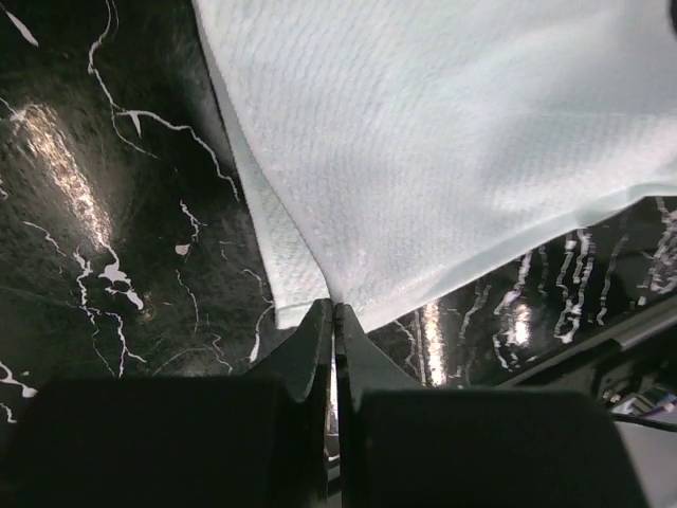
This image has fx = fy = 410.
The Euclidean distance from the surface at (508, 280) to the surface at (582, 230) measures seven centimetres.
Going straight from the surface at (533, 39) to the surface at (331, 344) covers nineteen centimetres.
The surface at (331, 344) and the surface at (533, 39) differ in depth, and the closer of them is the surface at (331, 344).
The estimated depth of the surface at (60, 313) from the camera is eighteen centimetres.
